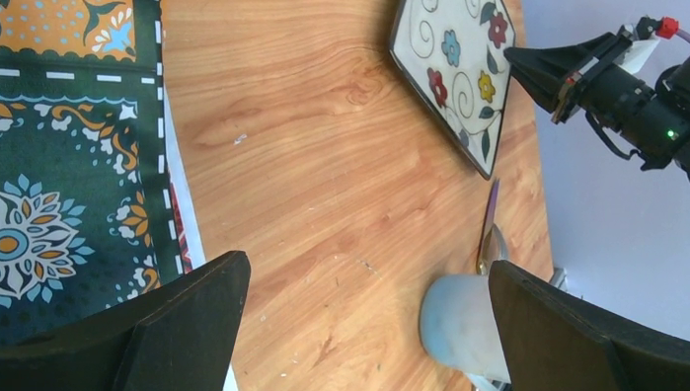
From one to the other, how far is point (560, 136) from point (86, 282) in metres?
0.687

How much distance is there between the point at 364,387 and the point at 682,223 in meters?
0.580

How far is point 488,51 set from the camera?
1.563 ft

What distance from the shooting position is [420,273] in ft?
1.227

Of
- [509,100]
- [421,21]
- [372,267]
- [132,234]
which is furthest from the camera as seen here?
[509,100]

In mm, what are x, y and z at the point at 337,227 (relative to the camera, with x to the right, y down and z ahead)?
(-5, 22, 295)

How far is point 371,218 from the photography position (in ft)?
1.065

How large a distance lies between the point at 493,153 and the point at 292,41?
0.922 ft

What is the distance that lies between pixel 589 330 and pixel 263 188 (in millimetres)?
197

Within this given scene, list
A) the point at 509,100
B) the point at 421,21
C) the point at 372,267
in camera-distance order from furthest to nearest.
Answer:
the point at 509,100
the point at 421,21
the point at 372,267

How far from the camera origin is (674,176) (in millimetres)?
591

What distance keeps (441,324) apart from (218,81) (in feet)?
0.844

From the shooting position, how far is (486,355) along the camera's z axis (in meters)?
0.331

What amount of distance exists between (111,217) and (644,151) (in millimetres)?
487

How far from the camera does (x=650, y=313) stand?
67.5 centimetres

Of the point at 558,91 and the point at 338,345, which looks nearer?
the point at 338,345

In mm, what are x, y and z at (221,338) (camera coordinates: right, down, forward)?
(-36, 41, 124)

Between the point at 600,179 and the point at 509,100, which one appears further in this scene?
the point at 600,179

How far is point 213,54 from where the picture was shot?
0.228 meters

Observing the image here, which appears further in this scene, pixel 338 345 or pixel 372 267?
pixel 372 267

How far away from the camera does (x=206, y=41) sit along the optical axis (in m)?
0.225

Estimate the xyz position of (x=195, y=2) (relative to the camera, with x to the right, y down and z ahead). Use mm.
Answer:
(-75, -97, 222)

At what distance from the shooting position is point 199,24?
0.222m
